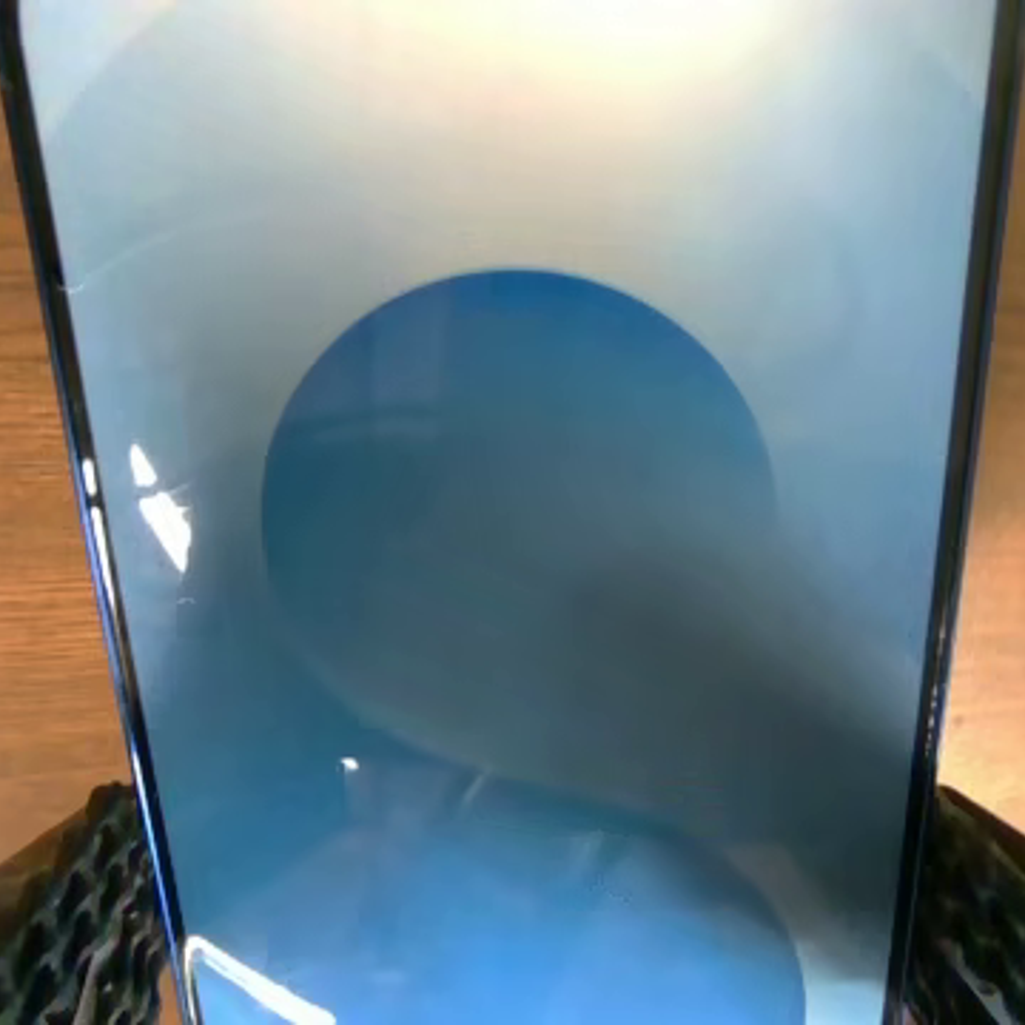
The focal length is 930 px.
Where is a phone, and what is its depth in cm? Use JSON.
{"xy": [519, 269], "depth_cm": 7.1}
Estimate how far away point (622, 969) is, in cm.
9.1
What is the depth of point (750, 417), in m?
0.075
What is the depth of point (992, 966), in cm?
7.7
